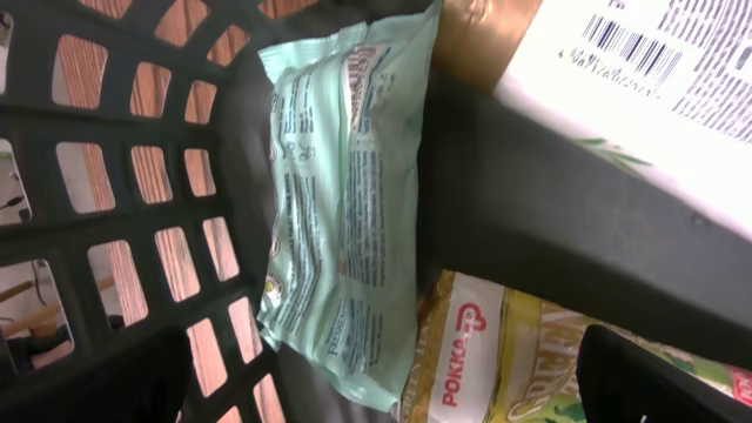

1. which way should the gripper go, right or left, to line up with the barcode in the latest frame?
right
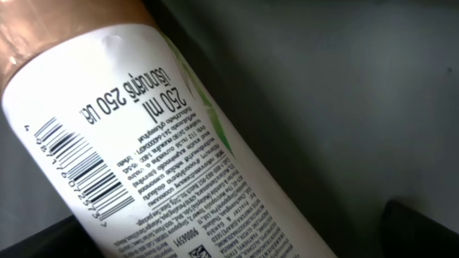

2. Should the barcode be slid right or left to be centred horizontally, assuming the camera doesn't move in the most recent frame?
right
